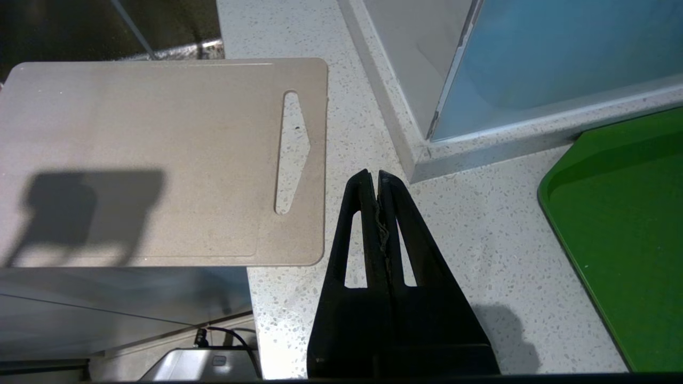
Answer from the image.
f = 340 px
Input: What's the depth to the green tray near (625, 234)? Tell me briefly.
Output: Close to 12.6 in.
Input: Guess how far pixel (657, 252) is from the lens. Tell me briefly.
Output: About 12.3 in from the camera.
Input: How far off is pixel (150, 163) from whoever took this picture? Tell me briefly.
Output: Estimated at 14.0 in.
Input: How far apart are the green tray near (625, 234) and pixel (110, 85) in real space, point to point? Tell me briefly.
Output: Looks like 22.4 in.
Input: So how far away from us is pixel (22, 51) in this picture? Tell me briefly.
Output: Maybe 24.4 in.
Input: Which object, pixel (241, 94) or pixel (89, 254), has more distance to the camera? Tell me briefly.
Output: Pixel (241, 94) is more distant.
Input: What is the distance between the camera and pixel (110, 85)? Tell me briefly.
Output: Approximately 15.6 in.
